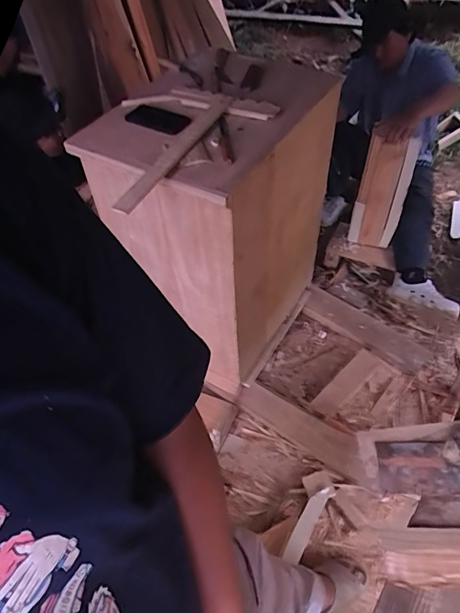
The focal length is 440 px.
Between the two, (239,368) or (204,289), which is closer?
(204,289)

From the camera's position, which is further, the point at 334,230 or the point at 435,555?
the point at 334,230

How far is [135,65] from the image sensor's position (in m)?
2.03

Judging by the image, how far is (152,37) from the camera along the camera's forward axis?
198.0 centimetres

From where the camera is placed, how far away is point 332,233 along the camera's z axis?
203.5 cm

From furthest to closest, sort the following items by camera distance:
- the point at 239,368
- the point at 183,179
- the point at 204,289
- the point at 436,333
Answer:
1. the point at 436,333
2. the point at 239,368
3. the point at 204,289
4. the point at 183,179

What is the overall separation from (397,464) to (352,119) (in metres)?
1.97

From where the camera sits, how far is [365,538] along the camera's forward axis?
129.3 centimetres

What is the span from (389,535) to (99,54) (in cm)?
221.0

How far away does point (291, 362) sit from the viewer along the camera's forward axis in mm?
1688

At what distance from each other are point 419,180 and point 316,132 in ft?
3.21

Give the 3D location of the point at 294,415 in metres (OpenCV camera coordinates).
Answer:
(0.220, 0.373, 1.491)

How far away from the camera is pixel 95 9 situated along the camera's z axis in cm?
193.8

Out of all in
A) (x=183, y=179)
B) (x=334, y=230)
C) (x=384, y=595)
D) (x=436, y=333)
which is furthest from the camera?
(x=334, y=230)

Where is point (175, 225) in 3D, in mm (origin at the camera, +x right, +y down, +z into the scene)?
(-135, -200, 1076)

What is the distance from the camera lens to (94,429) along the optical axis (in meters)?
0.24

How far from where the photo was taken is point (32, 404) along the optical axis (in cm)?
21.2

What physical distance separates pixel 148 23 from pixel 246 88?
3.549 feet

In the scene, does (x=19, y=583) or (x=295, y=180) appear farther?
(x=295, y=180)

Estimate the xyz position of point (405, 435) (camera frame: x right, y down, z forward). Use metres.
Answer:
(0.316, 0.231, 0.786)

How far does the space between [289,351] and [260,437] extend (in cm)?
36.9

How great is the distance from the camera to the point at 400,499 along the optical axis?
1338mm

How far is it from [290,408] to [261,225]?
27.09 inches
